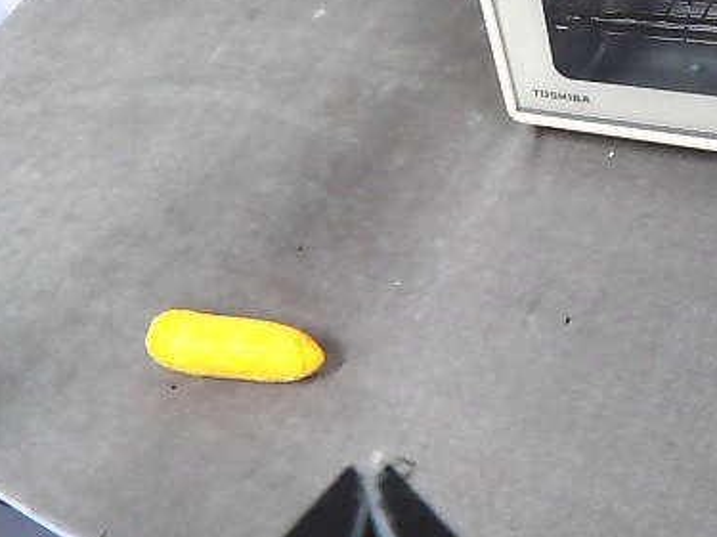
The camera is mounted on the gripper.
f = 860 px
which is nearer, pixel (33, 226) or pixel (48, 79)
pixel (33, 226)
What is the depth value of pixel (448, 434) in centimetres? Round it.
51
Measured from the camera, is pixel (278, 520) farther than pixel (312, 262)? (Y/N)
N
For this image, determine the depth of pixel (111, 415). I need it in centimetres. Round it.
60
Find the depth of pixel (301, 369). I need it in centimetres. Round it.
55
